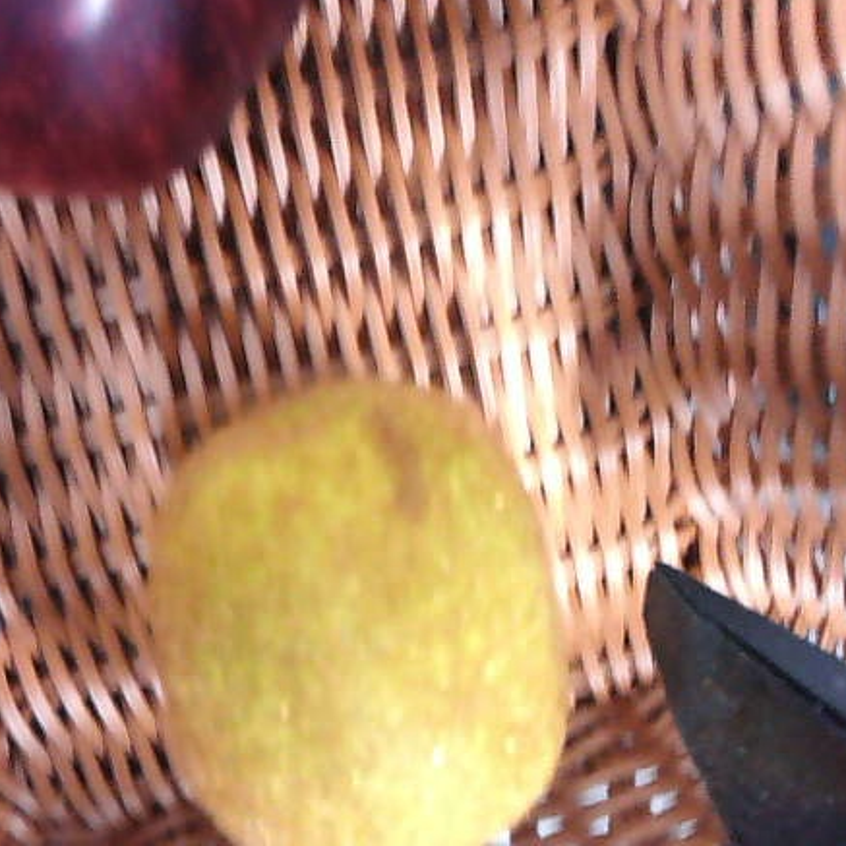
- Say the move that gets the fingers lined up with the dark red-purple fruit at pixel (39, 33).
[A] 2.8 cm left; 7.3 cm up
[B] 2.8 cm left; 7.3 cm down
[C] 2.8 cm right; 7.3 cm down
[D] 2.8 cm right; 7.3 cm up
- [A] 2.8 cm left; 7.3 cm up
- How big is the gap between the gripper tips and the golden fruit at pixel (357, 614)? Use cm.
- 1.7 cm
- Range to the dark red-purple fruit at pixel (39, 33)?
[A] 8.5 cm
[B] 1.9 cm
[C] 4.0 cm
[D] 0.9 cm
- [A] 8.5 cm
